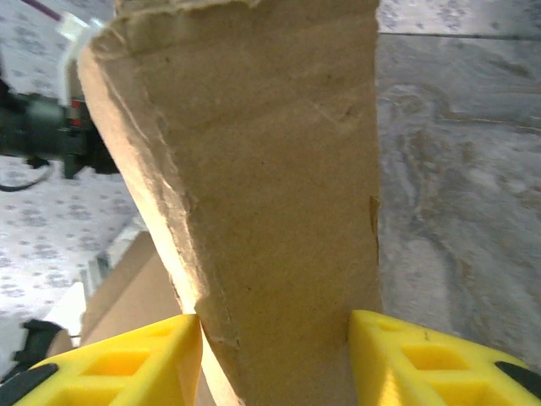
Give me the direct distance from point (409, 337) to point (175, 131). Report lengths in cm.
It comes to 6.7 centimetres.
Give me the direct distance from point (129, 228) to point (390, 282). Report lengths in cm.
It comes to 62.0 centimetres.
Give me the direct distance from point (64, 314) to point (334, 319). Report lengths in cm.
It comes to 85.2 centimetres.
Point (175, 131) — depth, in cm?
Around 6.4 centimetres.
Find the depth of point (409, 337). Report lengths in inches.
2.9 inches or so.
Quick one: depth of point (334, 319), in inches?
Point (334, 319) sits about 3.7 inches away.
